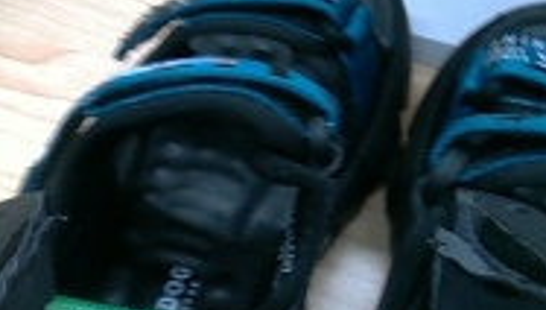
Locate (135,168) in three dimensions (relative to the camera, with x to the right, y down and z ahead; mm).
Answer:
(-33, 3, 147)

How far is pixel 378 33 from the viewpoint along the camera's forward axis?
0.634 ft

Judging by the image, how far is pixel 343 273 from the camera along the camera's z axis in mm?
193

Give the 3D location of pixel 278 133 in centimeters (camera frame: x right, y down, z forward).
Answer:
(0.1, -0.4, 13.5)

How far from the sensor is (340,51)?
0.172m

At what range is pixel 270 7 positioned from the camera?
0.174 m

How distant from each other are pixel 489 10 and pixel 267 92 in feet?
0.450

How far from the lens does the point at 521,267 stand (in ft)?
0.273

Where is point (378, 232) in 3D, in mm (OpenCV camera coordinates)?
(32, 24, 200)

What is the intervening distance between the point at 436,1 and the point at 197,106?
0.143 m

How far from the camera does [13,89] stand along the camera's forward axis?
0.244 metres

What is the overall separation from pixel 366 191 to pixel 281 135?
6.1 cm

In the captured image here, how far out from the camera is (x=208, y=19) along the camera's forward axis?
0.175 meters

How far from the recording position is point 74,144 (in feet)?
0.415

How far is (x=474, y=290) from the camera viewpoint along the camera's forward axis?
0.090m
